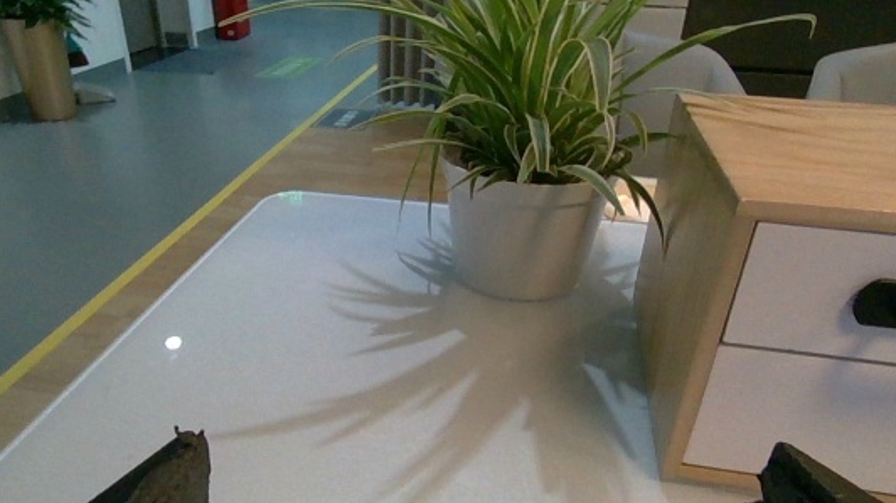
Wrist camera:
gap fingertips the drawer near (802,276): 34.0 centimeters.
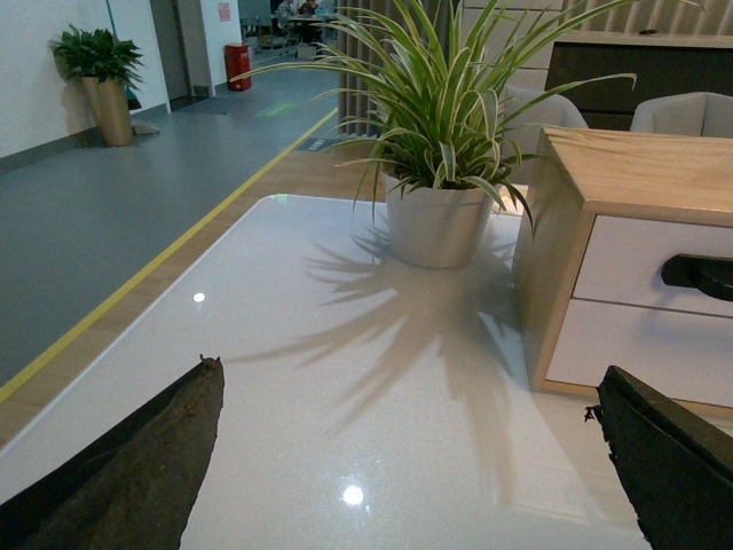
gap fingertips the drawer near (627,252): 34.0 centimeters.
